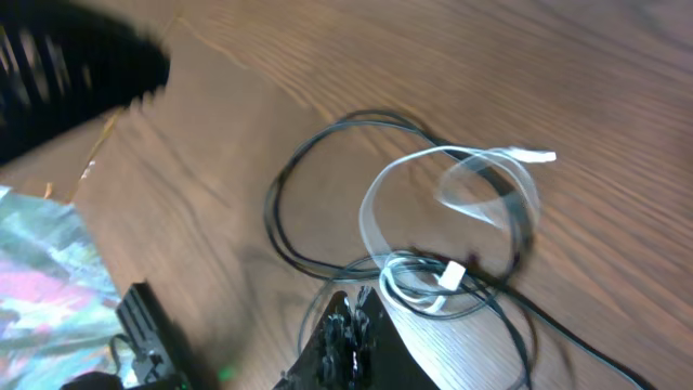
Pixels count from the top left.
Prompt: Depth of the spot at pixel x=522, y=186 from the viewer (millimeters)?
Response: Roughly 336 mm.

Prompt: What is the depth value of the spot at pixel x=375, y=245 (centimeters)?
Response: Depth: 39.7 cm.

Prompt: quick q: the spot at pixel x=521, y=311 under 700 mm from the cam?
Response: yes

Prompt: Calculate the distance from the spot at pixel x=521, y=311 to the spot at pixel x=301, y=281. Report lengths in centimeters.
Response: Roughly 24.4 cm in a straight line.

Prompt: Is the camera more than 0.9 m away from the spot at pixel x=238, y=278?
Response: no

